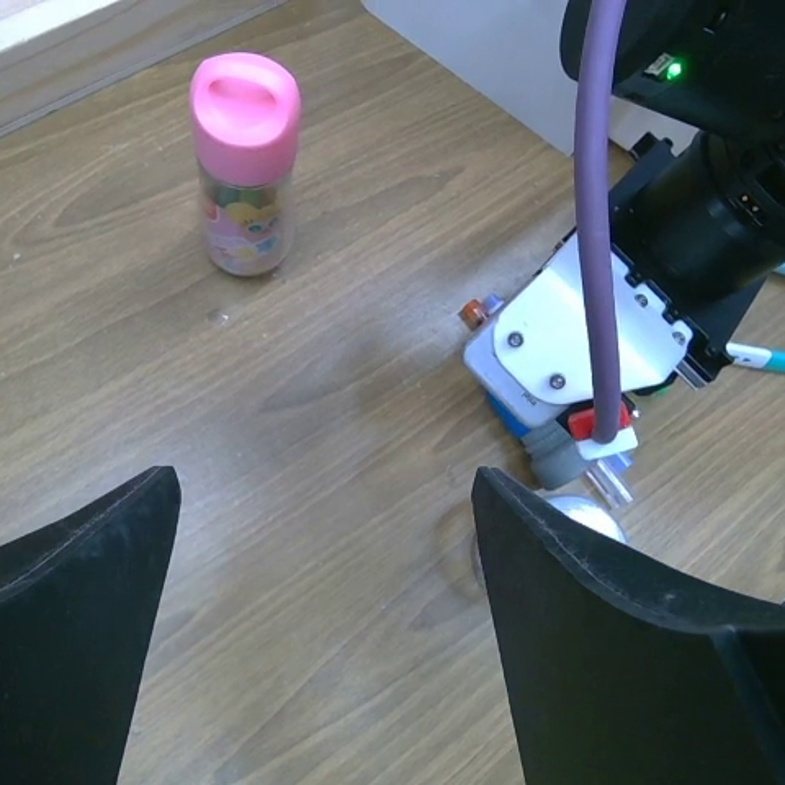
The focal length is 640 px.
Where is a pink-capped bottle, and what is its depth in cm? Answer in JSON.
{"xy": [246, 102], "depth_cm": 23.6}
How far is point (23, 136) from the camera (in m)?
0.352
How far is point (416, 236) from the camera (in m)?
0.376
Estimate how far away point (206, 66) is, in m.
0.234
